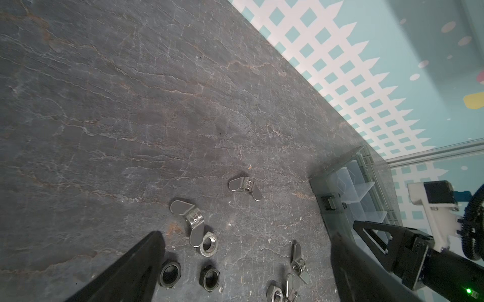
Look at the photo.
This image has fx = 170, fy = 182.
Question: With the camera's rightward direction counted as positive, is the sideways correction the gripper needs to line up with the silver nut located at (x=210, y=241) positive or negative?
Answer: negative

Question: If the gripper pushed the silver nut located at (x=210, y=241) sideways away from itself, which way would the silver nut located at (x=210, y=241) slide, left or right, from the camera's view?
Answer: left

